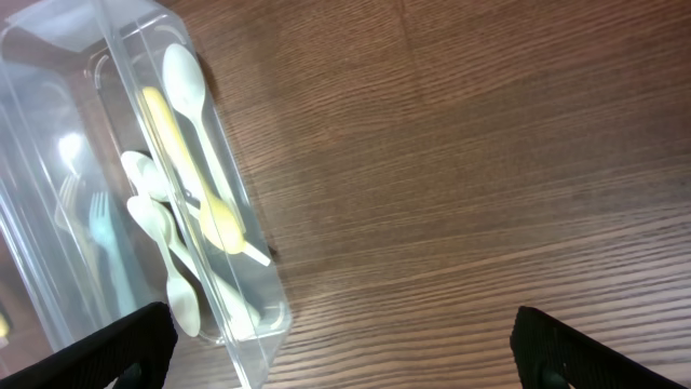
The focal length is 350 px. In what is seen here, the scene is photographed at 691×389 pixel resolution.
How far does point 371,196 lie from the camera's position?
0.28m

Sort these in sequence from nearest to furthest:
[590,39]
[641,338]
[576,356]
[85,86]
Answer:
[576,356], [590,39], [641,338], [85,86]

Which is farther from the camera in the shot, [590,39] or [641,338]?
[641,338]

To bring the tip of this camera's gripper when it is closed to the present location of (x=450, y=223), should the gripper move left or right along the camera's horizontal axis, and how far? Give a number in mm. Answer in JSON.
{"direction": "right", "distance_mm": 83}

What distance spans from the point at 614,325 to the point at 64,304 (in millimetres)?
507

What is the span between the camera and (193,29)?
287 millimetres

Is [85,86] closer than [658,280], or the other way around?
[658,280]

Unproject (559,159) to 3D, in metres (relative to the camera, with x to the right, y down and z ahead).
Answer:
(0.153, -0.024, 0.245)

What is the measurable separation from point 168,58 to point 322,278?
8.78 inches

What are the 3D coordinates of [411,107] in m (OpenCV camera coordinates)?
(0.052, -0.064, 0.261)

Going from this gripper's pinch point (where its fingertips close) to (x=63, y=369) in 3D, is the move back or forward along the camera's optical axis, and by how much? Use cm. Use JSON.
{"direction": "back", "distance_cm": 3.5}

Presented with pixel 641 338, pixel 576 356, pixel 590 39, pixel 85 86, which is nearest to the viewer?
pixel 576 356

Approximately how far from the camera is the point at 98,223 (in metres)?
0.34

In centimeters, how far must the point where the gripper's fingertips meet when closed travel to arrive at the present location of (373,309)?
20.9

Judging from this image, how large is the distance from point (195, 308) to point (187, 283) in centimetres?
2.4

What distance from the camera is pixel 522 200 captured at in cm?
25.5

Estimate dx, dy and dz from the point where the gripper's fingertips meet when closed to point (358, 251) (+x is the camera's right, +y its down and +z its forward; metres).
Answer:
(0.014, 0.013, 0.193)

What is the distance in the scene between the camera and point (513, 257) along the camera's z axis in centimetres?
26.2

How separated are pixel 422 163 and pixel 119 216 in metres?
0.28

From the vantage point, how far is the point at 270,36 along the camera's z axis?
10.80 inches

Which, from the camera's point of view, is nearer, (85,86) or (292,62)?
(292,62)

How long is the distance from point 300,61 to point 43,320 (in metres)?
0.39

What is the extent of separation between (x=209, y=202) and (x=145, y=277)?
0.12m

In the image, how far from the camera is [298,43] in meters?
0.27

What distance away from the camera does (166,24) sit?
28.9 centimetres

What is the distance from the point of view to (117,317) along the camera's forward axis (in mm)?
353

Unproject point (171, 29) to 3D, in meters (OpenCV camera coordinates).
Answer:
(-0.142, -0.136, 0.289)
